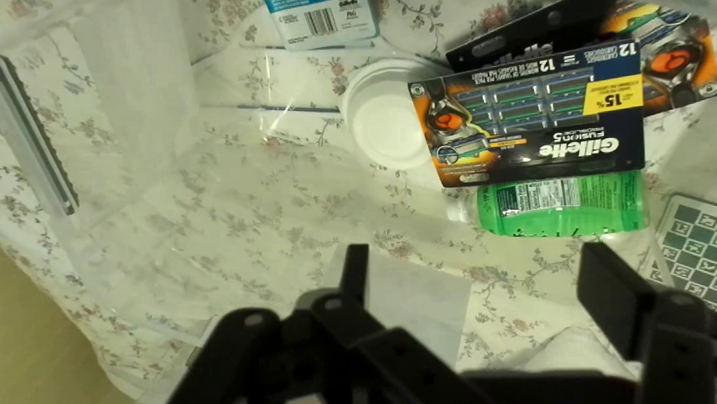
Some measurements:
Prompt: Looking at this photo, what's the depth of the green bottle?
(A) 9.7 inches
(B) 18.8 inches
(C) 2.6 inches
(D) 5.0 inches
Response: B

Prompt: Looking at the picture, what's the actual width of the green bottle?
(A) 4.0 inches
(B) 6.8 inches
(C) 2.3 inches
Response: C

Prompt: If you measured the green bottle with a tape, what would you get along its longest side?
(A) 16.8 inches
(B) 32.4 inches
(C) 62.7 inches
(D) 8.7 inches
Response: D

Prompt: Figure out whether the round white bowl or the white-and-blue pack at (321,10) is nearer the camera.
(A) the round white bowl
(B) the white-and-blue pack
Response: B

Prompt: Of the two, the pale rectangle and the dark Gillette pack at (529,127), which one is farther back?
(A) the dark Gillette pack
(B) the pale rectangle
Response: B

